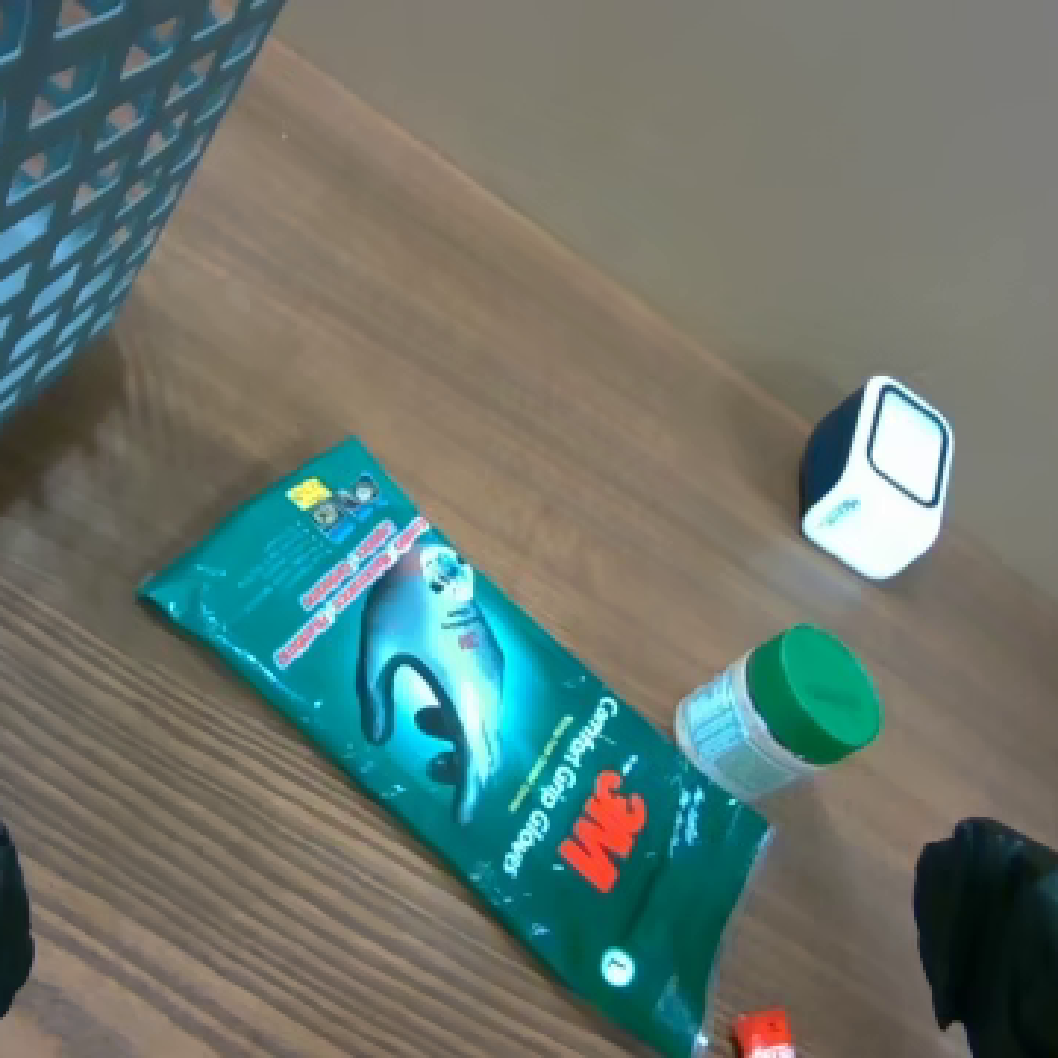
<question>Relative to the bottle seen at (783, 715), is steering to the right a move toward or away from it?</question>
<answer>Toward</answer>
<question>If the left and right halves of the photo were swapped, would the bottle seen at (783, 715) end up in the left half?</question>
<answer>Yes</answer>
